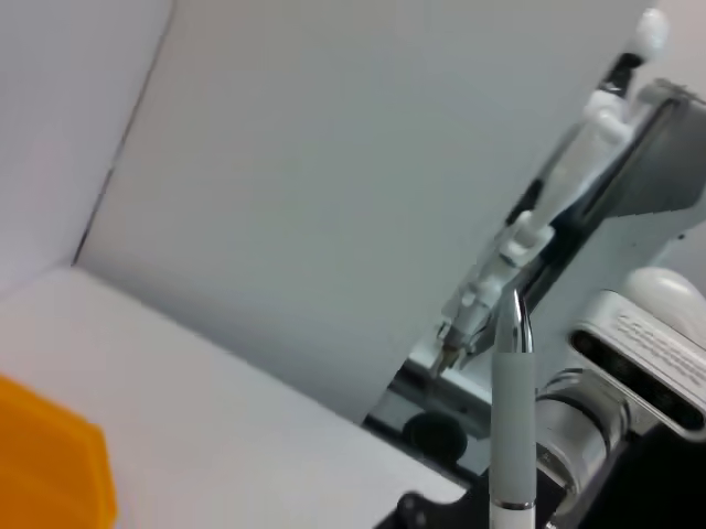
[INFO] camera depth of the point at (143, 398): 64 centimeters
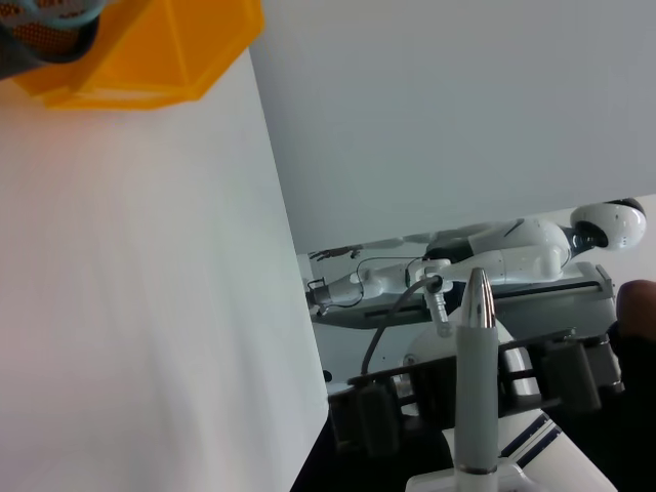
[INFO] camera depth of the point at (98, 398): 38 centimeters
